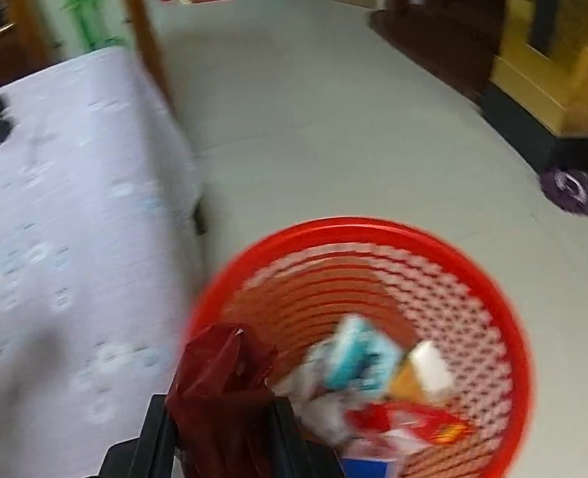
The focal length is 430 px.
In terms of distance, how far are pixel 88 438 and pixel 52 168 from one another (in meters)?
0.324

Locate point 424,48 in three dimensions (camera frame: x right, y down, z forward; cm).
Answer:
(83.0, -116.5, 232.9)

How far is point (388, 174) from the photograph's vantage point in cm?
158.9

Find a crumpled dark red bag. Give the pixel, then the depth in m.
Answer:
(228, 408), 0.099 m

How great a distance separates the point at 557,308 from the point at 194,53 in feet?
8.000

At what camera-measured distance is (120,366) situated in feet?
0.801

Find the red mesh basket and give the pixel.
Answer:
(453, 262)

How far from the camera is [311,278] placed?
1.000 ft

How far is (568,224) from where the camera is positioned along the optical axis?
1418 mm

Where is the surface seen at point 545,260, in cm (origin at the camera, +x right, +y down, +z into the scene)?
(88.3, 4.3, 129.7)

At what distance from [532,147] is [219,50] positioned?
6.269 ft

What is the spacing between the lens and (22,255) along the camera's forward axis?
327 millimetres

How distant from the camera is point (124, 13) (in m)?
0.941

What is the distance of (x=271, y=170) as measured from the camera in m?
1.624

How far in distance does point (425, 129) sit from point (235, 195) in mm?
922

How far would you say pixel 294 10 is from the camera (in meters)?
3.058

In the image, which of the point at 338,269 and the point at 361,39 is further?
the point at 361,39

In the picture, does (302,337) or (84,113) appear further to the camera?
(84,113)

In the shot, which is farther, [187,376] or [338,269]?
[338,269]
